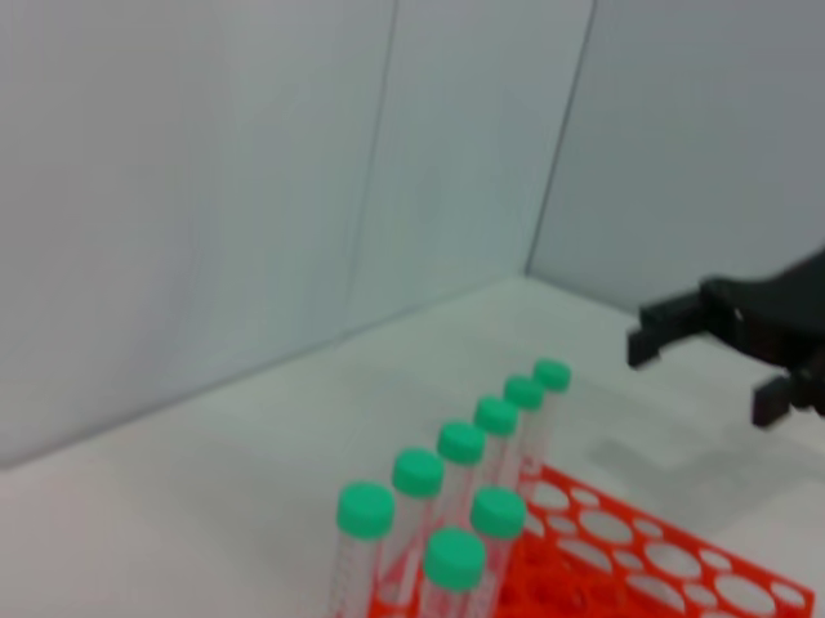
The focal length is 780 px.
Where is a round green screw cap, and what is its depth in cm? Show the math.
Pixel: (456, 554)
Opposite edges: (425, 551), (484, 568)
Size in the image = sqrt((484 - 425)^2 + (568 - 551)^2) = 61 px
Actual size: about 2.0 cm
Distance from the camera = focal length * actual size / size in the image = 780 * 2.0 / 61 = 25.6 cm
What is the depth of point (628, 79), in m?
0.906
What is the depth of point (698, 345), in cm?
87.2
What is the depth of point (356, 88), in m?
0.586
